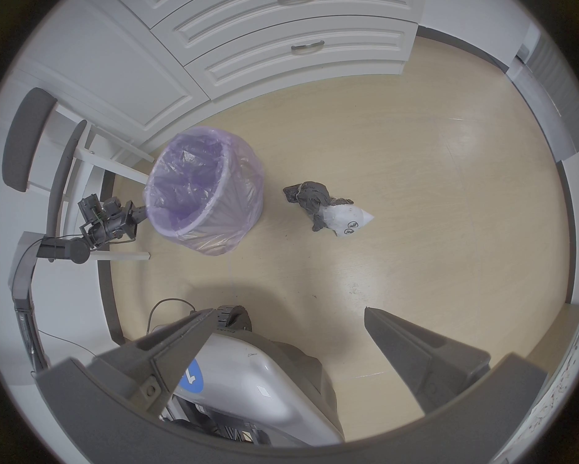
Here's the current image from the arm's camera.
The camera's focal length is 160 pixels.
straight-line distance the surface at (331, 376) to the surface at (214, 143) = 68.6 cm
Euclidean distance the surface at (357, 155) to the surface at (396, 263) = 33.1 cm
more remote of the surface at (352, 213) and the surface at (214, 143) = The surface at (352, 213)
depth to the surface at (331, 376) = 38.5 cm
